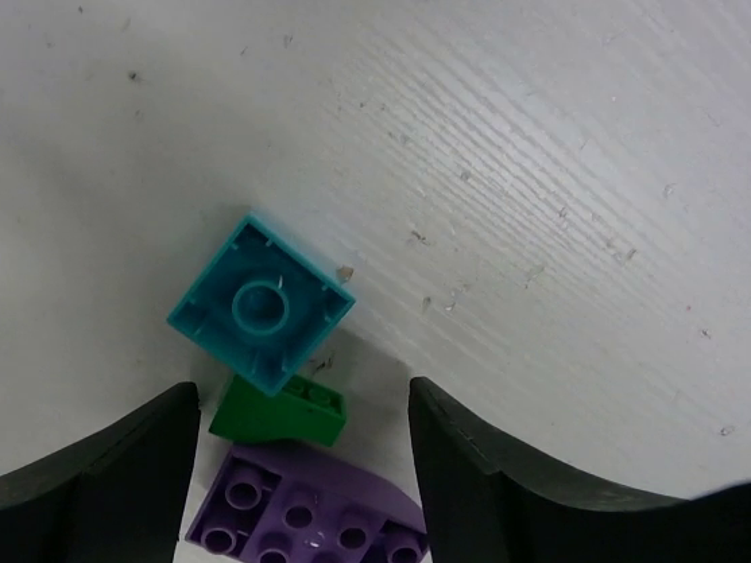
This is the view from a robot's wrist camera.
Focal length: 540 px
Cropping in from just one edge, from which edge, top or bottom, would the purple two-by-four brick @ (x=287, y=509) survive longer than the small square teal plastic brick @ (x=260, y=307)?
A: bottom
B: top
B: top
Trimming the picture strip by strip from its top, does the green brick @ (x=309, y=412) survive longer than the small square teal plastic brick @ (x=260, y=307)?
A: no
B: yes
B: yes
